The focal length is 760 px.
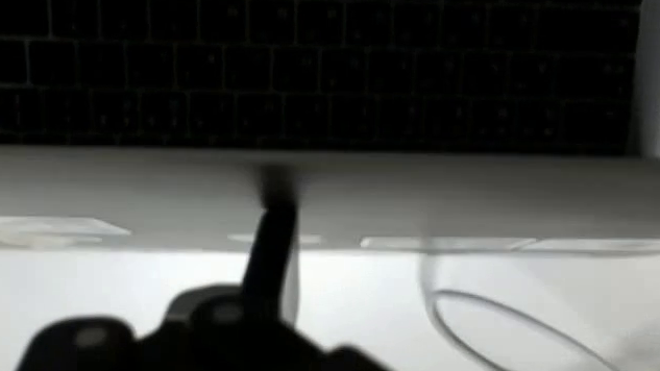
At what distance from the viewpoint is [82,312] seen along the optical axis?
0.34 metres

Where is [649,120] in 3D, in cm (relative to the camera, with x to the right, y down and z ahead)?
(13.2, -2.7, 30.9)

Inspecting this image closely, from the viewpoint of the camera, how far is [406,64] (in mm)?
303

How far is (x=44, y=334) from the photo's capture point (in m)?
0.11

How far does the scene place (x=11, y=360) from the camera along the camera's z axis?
342 mm

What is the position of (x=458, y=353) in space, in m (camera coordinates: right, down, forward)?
(0.058, 0.075, 0.343)

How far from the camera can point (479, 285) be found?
334 millimetres

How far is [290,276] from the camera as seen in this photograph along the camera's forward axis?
0.462ft

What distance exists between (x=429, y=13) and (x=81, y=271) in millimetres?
181

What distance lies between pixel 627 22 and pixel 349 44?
111 millimetres

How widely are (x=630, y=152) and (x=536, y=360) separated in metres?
0.10

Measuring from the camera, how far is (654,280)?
33.5 cm

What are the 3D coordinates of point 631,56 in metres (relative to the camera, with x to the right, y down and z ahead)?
(0.122, -0.052, 0.302)

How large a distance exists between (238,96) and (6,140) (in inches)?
3.71

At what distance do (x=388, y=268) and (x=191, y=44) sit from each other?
4.92 inches

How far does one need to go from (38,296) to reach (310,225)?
0.20 m

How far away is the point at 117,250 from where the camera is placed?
12.92 inches

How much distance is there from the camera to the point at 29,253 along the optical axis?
0.33 meters
